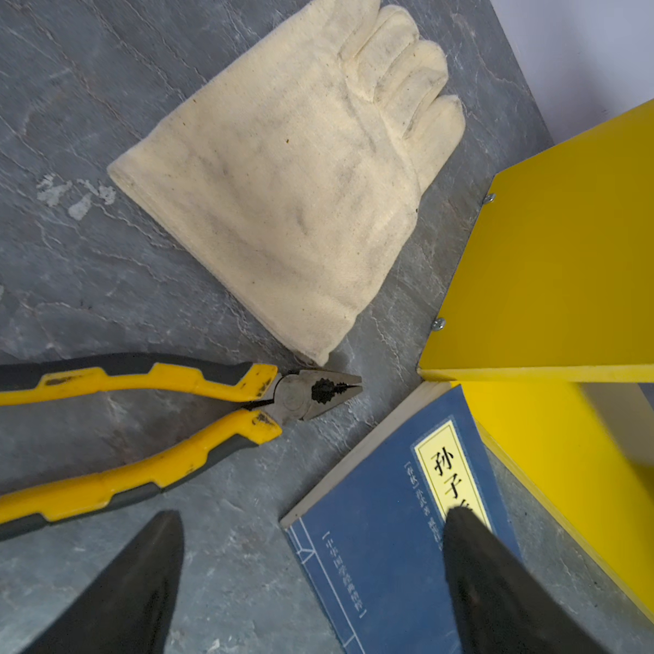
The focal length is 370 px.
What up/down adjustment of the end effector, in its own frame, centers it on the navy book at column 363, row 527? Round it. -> It's 9 centimetres down.
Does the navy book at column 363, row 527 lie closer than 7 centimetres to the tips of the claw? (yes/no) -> no
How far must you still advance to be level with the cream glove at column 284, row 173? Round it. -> Still 15 centimetres.
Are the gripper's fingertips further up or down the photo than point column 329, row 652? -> In the photo, the gripper's fingertips appear further up.
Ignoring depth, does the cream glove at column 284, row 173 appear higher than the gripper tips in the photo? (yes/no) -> Yes.
